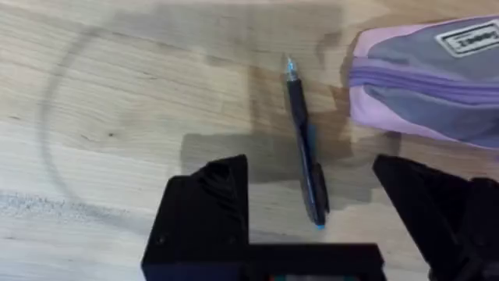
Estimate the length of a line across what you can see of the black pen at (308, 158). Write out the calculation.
Physical size ≈ 14.5 cm
Endpoints: (293, 62), (320, 228)
Size in the image = √((320 - 293)² + (228 - 62)²) = 168 px
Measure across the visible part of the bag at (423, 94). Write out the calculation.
Physical size ≈ 7.5 cm
Endpoints: (423, 24), (423, 135)
Size in the image = 135 - 24 = 111 px
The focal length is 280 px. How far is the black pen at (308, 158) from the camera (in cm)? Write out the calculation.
Depth = focal length · physical size / size in the image = 280 · 14.5 / 168 = 24.2 cm
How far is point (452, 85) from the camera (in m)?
0.154
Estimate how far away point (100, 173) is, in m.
0.228
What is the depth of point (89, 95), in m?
0.211
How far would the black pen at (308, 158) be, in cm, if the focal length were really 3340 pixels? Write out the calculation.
Depth = focal length · physical size / size in the image = 3340 · 14.5 / 168 = 288.3 cm
